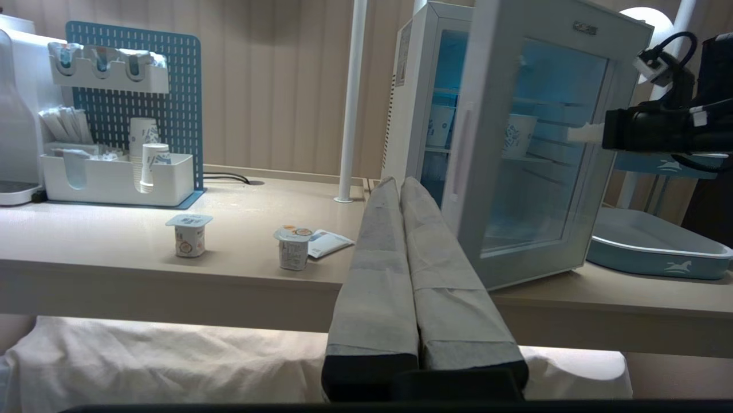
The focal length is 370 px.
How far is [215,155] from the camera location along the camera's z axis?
123.9 centimetres

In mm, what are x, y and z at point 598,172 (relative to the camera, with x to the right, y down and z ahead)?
(427, -71, 693)

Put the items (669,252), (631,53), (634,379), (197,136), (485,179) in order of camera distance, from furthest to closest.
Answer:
(634,379)
(197,136)
(669,252)
(631,53)
(485,179)

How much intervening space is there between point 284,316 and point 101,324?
1.788 ft

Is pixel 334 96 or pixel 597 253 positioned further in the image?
pixel 334 96

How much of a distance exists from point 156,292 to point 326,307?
0.278 m

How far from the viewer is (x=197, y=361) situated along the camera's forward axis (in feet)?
2.761

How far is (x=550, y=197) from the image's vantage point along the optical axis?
69.3 centimetres

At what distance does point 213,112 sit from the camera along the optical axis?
119.7 centimetres

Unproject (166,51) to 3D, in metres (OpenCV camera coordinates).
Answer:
(-0.487, -0.384, 0.902)

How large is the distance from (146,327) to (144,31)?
700 millimetres

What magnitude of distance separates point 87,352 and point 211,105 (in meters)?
0.754

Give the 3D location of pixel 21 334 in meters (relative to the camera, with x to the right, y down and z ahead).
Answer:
(-0.816, 0.291, 0.878)

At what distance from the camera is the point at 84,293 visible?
60.5 centimetres

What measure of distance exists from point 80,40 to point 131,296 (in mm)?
657

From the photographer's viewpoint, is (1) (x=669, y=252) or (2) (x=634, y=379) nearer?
(1) (x=669, y=252)

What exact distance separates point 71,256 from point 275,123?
72.9 centimetres

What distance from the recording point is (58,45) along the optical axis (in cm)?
79.2

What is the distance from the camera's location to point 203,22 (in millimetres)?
1115

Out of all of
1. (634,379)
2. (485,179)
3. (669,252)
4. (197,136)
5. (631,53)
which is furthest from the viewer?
(634,379)

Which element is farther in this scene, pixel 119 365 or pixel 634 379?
pixel 634 379

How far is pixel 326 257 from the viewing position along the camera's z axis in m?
0.704

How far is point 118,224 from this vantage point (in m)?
0.754
